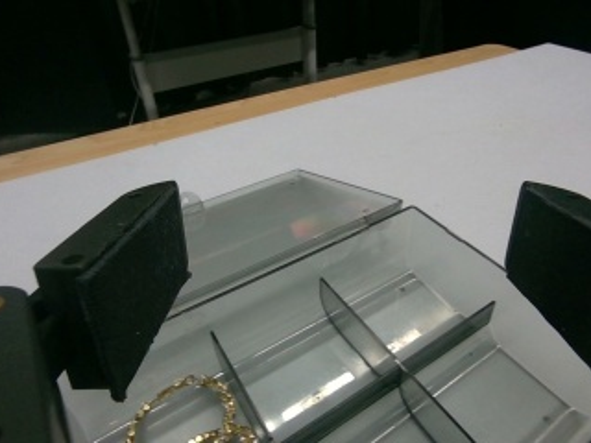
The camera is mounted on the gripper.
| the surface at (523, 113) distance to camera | 0.40 m |
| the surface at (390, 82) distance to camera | 0.54 m |
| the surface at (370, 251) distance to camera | 0.22 m |
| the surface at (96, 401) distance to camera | 0.18 m |
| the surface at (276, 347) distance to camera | 0.20 m |
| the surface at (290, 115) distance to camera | 0.43 m |
